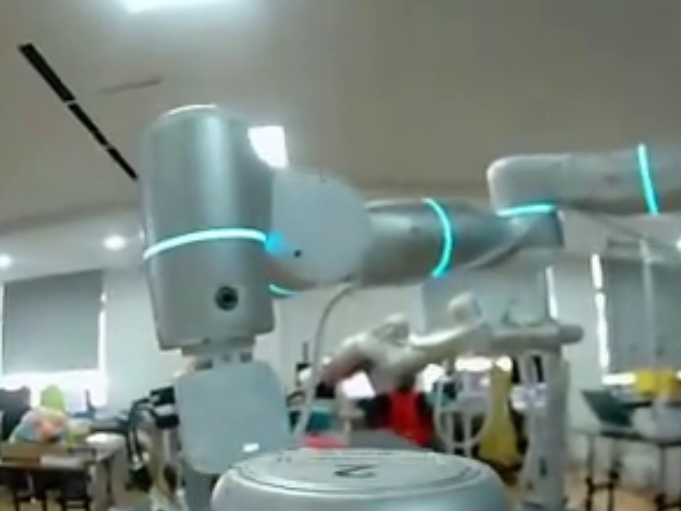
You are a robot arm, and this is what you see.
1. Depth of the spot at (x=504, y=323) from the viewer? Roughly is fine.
199 cm.
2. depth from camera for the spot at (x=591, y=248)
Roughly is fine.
467 cm.
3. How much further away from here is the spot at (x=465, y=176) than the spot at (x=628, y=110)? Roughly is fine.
117 cm.
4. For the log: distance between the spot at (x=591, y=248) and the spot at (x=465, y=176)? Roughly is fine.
183 cm.
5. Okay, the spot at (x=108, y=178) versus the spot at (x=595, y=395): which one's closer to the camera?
The spot at (x=595, y=395).
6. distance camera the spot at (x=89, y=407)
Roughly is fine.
421 cm.
